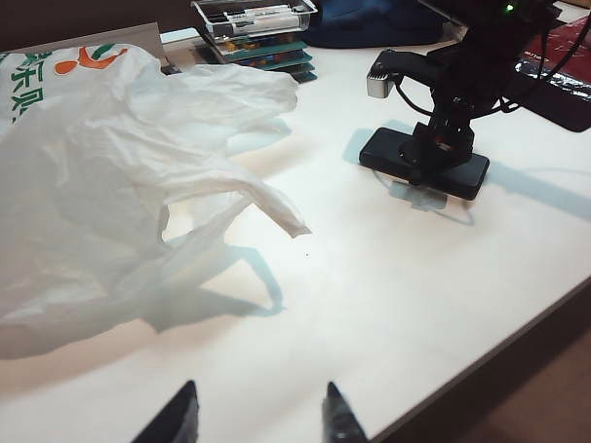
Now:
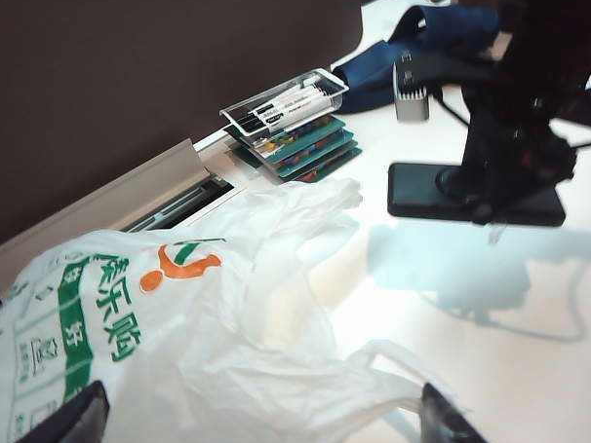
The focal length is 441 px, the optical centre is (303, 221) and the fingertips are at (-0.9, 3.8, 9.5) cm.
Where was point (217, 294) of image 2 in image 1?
[116, 73]
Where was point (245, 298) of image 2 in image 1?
[138, 76]
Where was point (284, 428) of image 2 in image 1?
[139, 181]
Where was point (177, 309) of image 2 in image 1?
[80, 88]
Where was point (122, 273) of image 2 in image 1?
[42, 59]
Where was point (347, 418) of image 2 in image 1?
[196, 183]
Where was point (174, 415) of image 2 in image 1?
[53, 173]
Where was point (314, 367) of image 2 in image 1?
[182, 146]
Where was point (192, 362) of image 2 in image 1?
[78, 122]
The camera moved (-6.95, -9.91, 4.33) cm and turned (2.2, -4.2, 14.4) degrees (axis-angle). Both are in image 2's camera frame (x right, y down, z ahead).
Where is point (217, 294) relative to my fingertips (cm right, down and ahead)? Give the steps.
Same point in image 1: (116, 73)
Lens distortion: small
Without the rotation = (116, 73) rotated by (-2.2, 4.2, -14.4) degrees = (127, 140)
Disparity in y = 140 − 294 = -154 px
Pixels from centre = 140 − 221 = -81 px
Depth = (focal length × move down − pixels from centre × move ahead) / disparity = (441 × (-9.91) − (-81) × 4.33) / (-154) = (-4370.31 − (-350.73)) / (-154) = -4019.58 / (-154) = 26.1 cm
Right of the camera = (x − centre x) × depth / focal length = (217 − 303) × 26.1 / 441 = -5.1 cm
Down from the camera = (y − centre y) × depth / focal length = (294 − 221) × 26.1 / 441 = 4.3 cm
From the fingertips = (right, down, depth) − fingertips = (-5.1, 4.3, 26.1) − (-0.9, 3.8, 9.5) = (-4.2, 0.5, 16.6) cm
Between the fingers? no
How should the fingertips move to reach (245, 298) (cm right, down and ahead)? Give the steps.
Same point in image 1: (138, 76)
Lens distortion: small
Without the rotation = (138, 76) rotated by (-2.2, 4.2, -14.4) degrees = (148, 138)
Disparity in y = 138 − 298 = -160 px
Pixels from centre = 138 − 221 = -83 px
Depth = (focal length × move down − pixels from centre × move ahead) / disparity = (441 × (-9.91) − (-83) × 4.33) / (-160) = (-4370.31 − (-359.39)) / (-160) = -4010.92 / (-160) = 25.1 cm
Right of the camera = (x − centre x) × depth / focal length = (245 − 303) × 25.1 / 441 = -3.3 cm
Down from the camera = (y − centre y) × depth / focal length = (298 − 221) × 25.1 / 441 = 4.4 cm
From the fingertips = (right, down, depth) − fingertips = (-3.3, 4.4, 25.1) − (-0.9, 3.8, 9.5) = (-2.4, 0.6, 15.6) cm
Between the fingers? no
